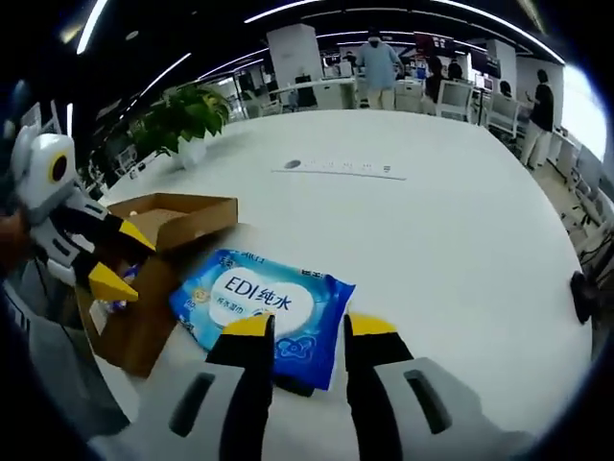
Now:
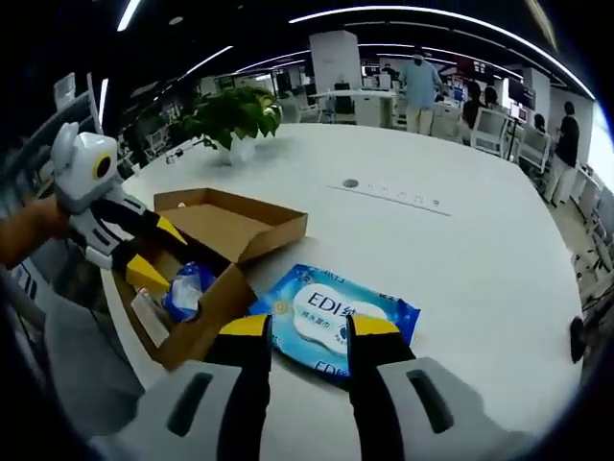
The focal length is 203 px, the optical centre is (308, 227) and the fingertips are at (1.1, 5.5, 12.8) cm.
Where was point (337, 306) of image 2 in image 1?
[253, 289]
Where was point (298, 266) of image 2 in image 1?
[221, 251]
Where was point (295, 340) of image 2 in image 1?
[208, 328]
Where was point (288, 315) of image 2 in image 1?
[207, 303]
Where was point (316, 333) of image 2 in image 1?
[228, 320]
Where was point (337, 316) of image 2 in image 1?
[252, 300]
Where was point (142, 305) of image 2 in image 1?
[97, 311]
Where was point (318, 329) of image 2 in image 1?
[231, 316]
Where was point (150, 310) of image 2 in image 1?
[102, 314]
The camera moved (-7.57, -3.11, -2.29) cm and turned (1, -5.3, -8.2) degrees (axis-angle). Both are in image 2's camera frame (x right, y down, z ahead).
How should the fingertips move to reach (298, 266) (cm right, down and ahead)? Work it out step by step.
Same point in image 1: (221, 251)
Lens distortion: too large to triangulate
Depth by eye ≈ 26.3 cm
Right of the camera ≈ -1.2 cm
Down from the camera ≈ 5.2 cm
Offset = (right, down, depth) − fingertips = (-1.2, 5.2, 26.3) − (1.1, 5.5, 12.8) = (-2.3, -0.3, 13.5) cm
Is that point where the fingertips would close? no
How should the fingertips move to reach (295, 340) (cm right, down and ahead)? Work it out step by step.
Same point in image 1: (208, 328)
Lens distortion: too large to triangulate
Depth by eye ≈ 18.4 cm
Right of the camera ≈ -1.3 cm
Down from the camera ≈ 11.6 cm
Offset = (right, down, depth) − fingertips = (-1.3, 11.6, 18.4) − (1.1, 5.5, 12.8) = (-2.4, 6.1, 5.6) cm
Is that point where the fingertips would close? no
